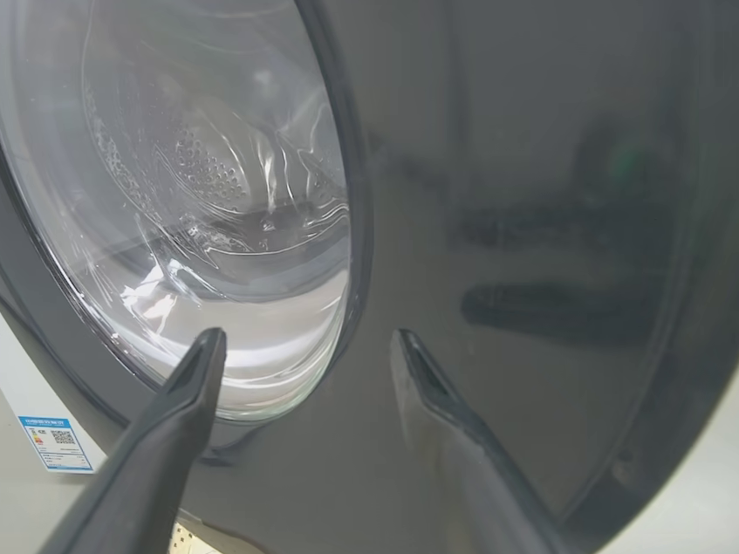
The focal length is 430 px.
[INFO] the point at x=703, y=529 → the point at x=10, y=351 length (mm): 857
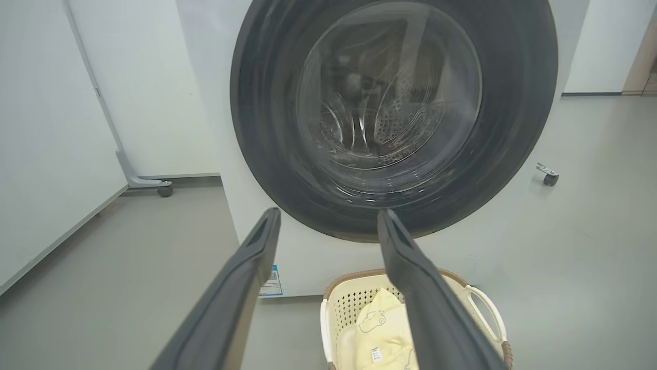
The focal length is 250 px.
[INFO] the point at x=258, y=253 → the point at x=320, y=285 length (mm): 549
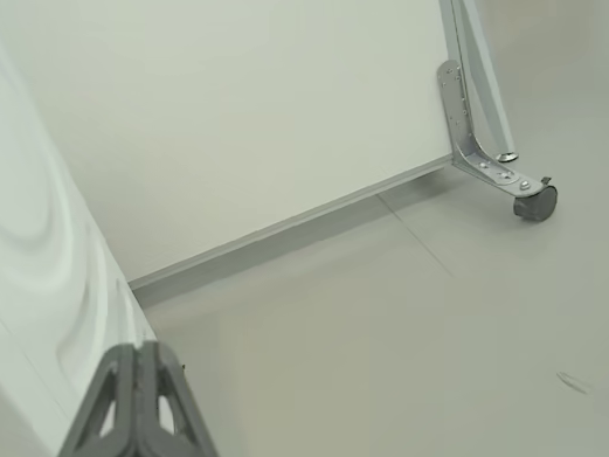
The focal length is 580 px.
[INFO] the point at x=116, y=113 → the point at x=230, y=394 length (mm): 482
